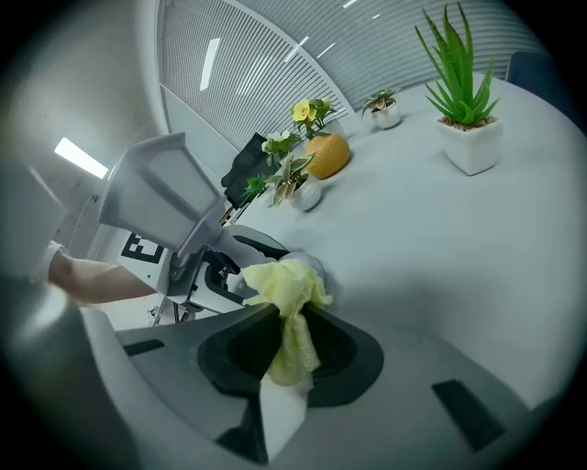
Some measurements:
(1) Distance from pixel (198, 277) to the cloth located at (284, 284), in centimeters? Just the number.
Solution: 10.5
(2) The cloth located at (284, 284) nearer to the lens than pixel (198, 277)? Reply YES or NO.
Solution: YES
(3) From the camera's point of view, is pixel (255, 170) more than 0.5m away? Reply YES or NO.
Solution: YES
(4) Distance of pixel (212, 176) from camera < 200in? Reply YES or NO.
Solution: YES
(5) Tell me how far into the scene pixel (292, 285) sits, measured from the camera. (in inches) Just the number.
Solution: 3.9
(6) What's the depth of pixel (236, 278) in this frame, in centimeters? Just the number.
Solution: 26.9
